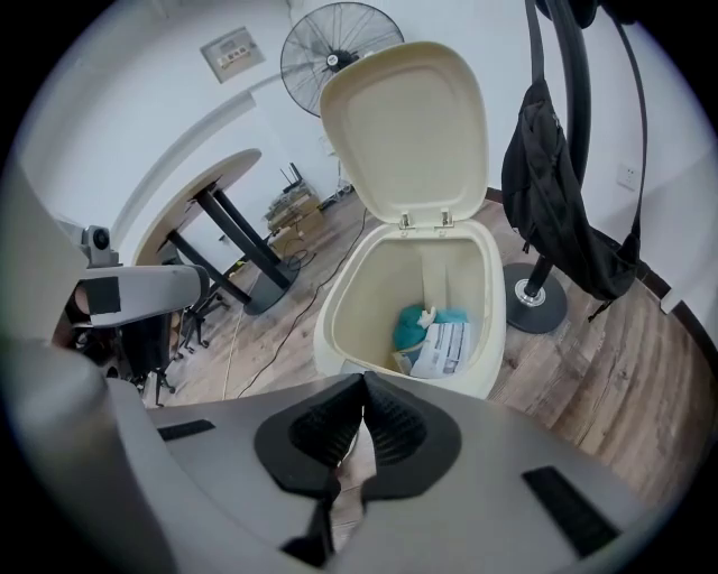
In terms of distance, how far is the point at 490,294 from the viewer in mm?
151

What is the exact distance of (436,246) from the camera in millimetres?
275

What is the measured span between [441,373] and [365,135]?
0.455m

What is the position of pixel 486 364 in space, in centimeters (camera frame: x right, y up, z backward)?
(10.5, -6.5, -11.8)

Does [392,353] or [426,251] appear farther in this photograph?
[392,353]

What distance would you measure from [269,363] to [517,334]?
3.434 ft

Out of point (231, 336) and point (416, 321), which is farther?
point (231, 336)

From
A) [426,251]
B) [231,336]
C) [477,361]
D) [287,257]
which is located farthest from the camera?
[287,257]

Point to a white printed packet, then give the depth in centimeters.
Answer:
[445,348], 37.1 centimeters

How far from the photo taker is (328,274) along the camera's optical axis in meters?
1.028

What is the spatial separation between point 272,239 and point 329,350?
1680mm

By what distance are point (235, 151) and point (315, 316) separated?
1879 mm

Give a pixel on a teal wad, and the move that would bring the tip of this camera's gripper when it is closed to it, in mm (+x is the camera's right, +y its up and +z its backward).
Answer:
(410,329), offset (134, -57, -331)

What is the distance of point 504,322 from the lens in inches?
5.45

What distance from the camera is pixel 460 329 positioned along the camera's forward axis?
381 millimetres

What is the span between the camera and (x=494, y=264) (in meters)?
0.169

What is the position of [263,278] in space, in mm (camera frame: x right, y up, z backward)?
(-860, 80, -1349)

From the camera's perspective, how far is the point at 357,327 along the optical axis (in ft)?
0.945

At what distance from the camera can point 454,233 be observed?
230mm
